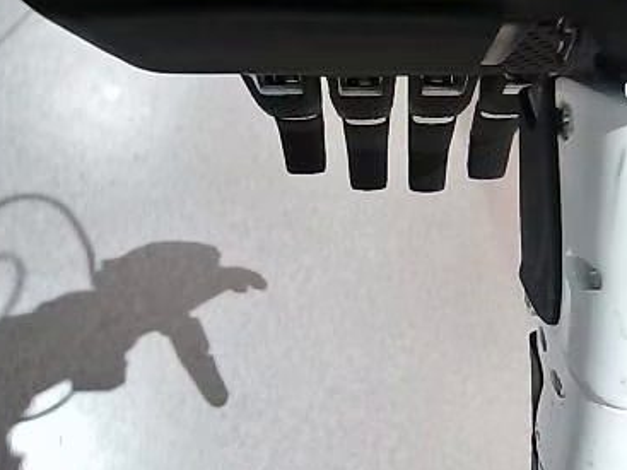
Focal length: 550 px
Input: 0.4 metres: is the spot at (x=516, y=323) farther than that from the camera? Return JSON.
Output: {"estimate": true}
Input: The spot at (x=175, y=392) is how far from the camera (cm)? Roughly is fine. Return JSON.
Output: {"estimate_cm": 55}
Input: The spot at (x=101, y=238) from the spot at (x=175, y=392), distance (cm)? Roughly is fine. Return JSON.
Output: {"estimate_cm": 16}
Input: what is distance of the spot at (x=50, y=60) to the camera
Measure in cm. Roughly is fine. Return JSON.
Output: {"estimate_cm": 59}
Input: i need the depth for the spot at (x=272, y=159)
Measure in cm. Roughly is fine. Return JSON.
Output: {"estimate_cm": 65}
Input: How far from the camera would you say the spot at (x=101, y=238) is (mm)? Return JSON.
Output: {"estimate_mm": 561}
